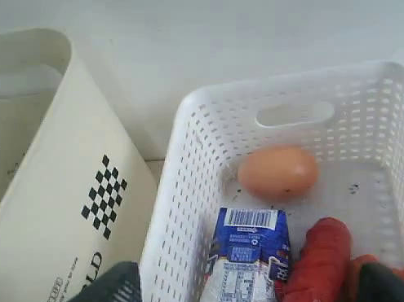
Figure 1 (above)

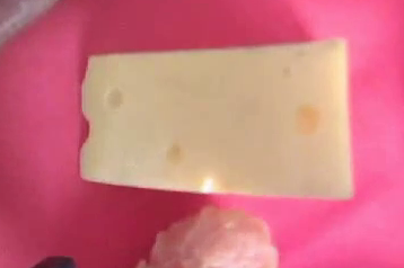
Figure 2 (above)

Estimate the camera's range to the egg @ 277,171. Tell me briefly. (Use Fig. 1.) Depth: 28 cm.
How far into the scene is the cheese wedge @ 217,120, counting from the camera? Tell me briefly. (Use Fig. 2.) 12 cm.
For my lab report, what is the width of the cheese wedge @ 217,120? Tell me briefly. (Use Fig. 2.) About 3 cm across.
